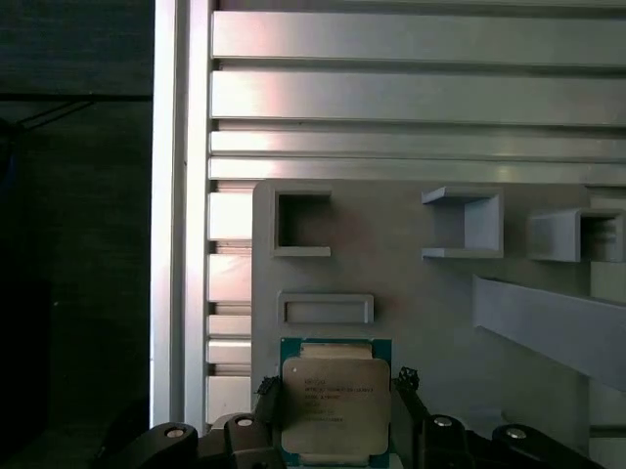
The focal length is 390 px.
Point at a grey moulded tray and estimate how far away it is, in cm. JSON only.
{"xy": [468, 214], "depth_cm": 24.1}
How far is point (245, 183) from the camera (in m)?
0.254
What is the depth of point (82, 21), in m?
1.099
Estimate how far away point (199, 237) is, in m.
0.251
